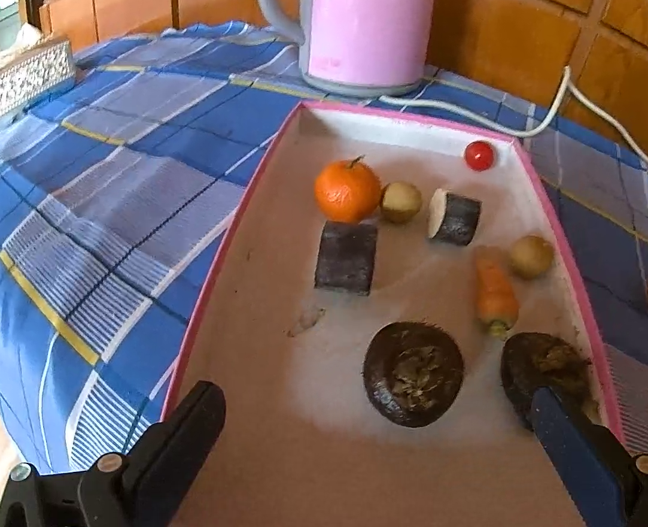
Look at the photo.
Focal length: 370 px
Prompt: Which one is deeper in the image, the spot at (329, 277) or the spot at (636, 239)? Tell me briefly.
Response: The spot at (636, 239).

Prompt: Which one is deeper in the image, the spot at (562, 500) or the spot at (579, 345)? Tell me briefly.
Response: The spot at (579, 345).

Prompt: Which one is deeper in the image, the spot at (422, 508) or the pink-rimmed tray near (213, 272)? Tell me briefly.
Response: The pink-rimmed tray near (213, 272).

Prompt: Which one is deeper in the image, the spot at (531, 291) or the spot at (224, 228)? Tell me briefly.
Response: The spot at (224, 228).

Prompt: Distance of the pink-rimmed tray near (213, 272) relative to the spot at (329, 277)? Tell me briefly.
Response: About 54 millimetres, straight-line.

Prompt: How far is the spot at (579, 345) located from the spot at (531, 291)? Answer in a sentence.
Response: I get 49 millimetres.

Prompt: Roughly how far is the spot at (562, 500) from the spot at (422, 508) in the actual scene? Tell me briefly.
Response: roughly 68 millimetres

Prompt: I'd like to know the distance between the spot at (636, 239) and the spot at (224, 228). Tell me briefly.
Response: Estimated: 355 millimetres.

